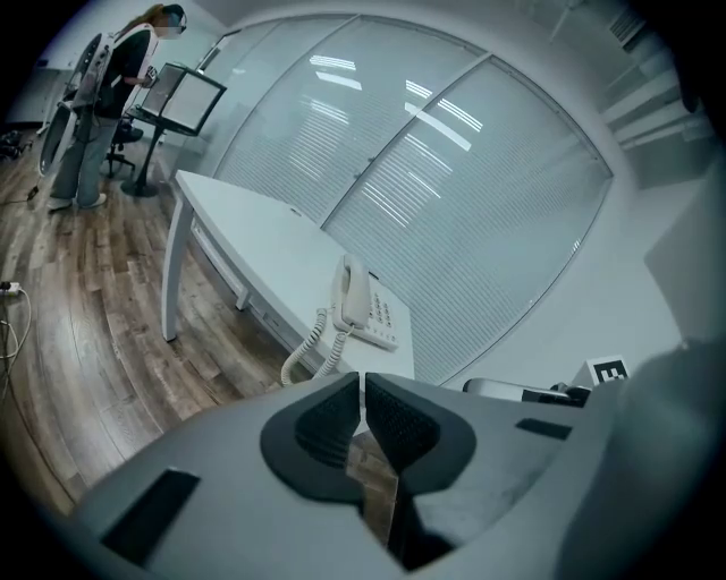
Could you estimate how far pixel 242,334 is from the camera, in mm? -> 881 mm
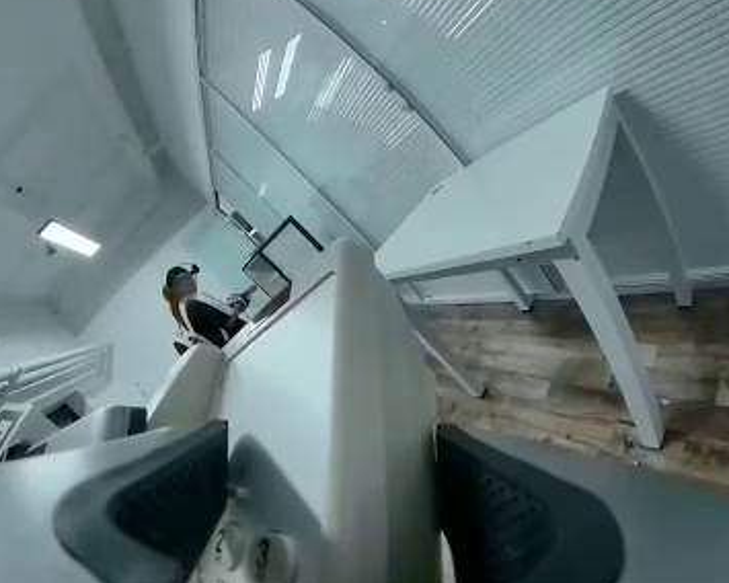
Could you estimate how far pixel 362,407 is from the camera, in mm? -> 76 mm
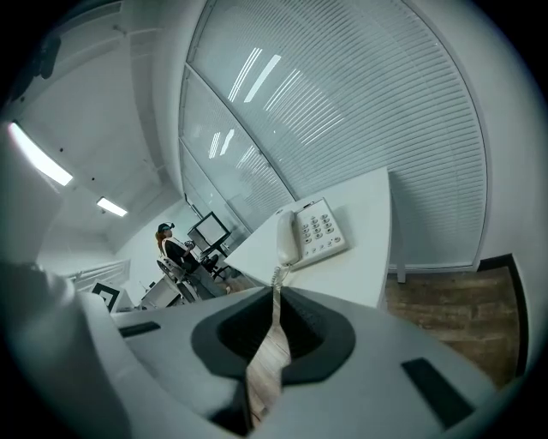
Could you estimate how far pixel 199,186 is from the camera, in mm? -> 2105 mm
